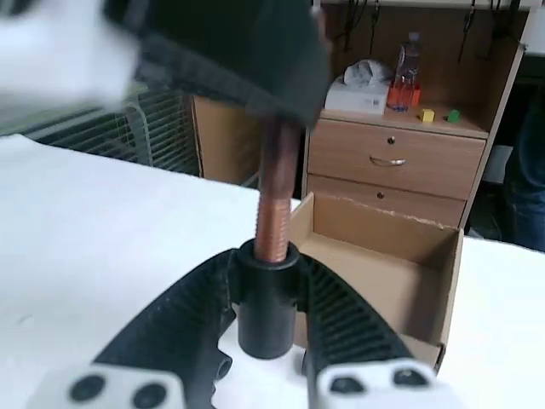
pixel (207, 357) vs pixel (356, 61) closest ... pixel (207, 357)
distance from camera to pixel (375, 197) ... 49.1 inches
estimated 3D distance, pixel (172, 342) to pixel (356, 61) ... 52.4 inches
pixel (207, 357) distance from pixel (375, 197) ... 47.3 inches
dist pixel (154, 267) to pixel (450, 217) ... 40.3 inches
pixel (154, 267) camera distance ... 15.0 inches
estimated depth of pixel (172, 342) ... 3.5 inches
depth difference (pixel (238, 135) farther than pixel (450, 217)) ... 10.7 inches
